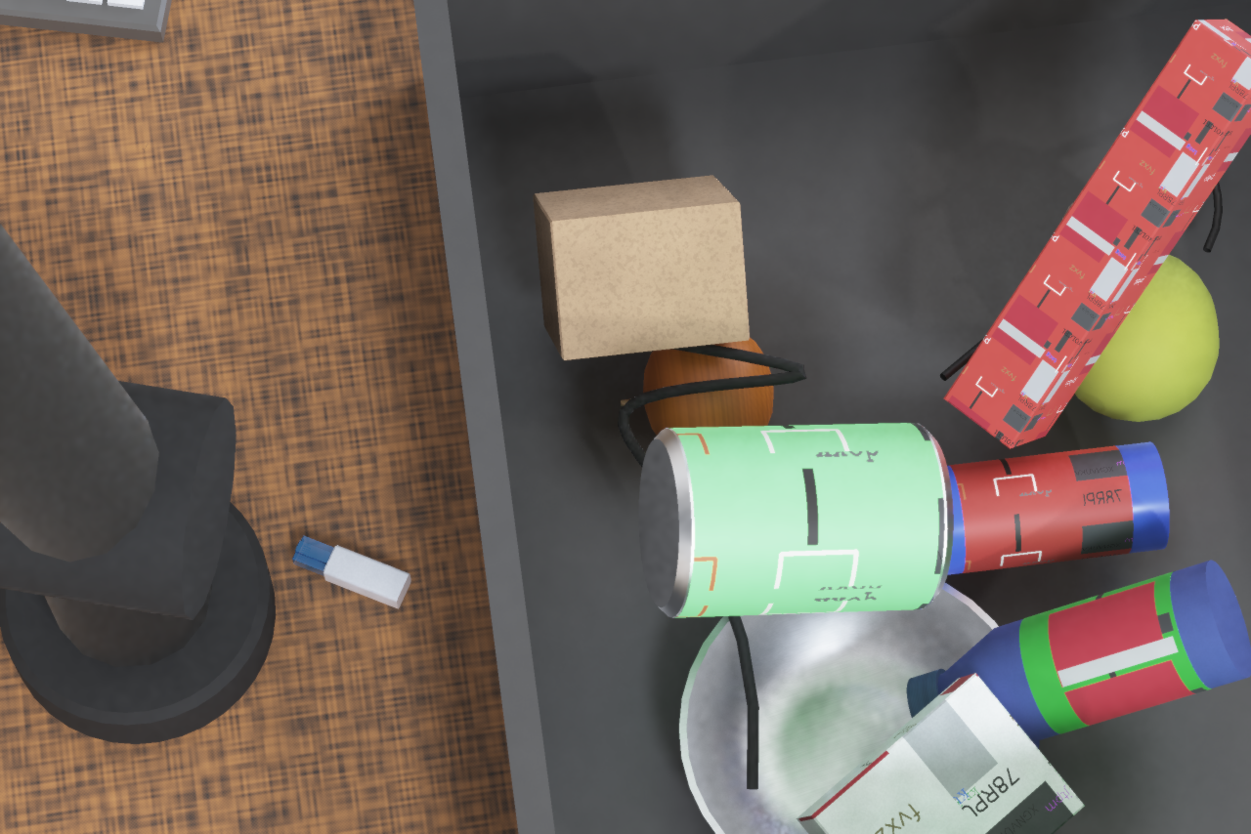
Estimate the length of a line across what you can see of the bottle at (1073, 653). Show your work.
Real size ≈ 4.8 cm
Edge pixels: (1059, 607), (1094, 723)
Apparent size = sqrt((1094 - 1059)^2 + (723 - 607)^2) = 121 px
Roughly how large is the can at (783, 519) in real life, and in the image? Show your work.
Real size ≈ 12.5 cm
Edge pixels: (639, 523), (953, 516)
Apparent size = sqrt((953 - 639)^2 + (523 - 516)^2) = 314 px
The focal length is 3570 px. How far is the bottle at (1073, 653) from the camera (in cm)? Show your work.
Distance from the camera = focal length * real size / apparent size = 3570 * 4.8 / 121 = 141.6 cm
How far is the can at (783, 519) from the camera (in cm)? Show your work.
Distance from the camera = focal length * real size / apparent size = 3570 * 12.5 / 314 = 142.1 cm
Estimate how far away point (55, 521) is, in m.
1.27
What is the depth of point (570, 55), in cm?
158.3
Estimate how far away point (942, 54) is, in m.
1.61
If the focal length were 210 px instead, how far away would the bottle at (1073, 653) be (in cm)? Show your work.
Distance from the camera = focal length * real size / apparent size = 210 * 4.8 / 121 = 8.3 cm
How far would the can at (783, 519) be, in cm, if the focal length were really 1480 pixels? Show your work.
Distance from the camera = focal length * real size / apparent size = 1480 * 12.5 / 314 = 58.9 cm
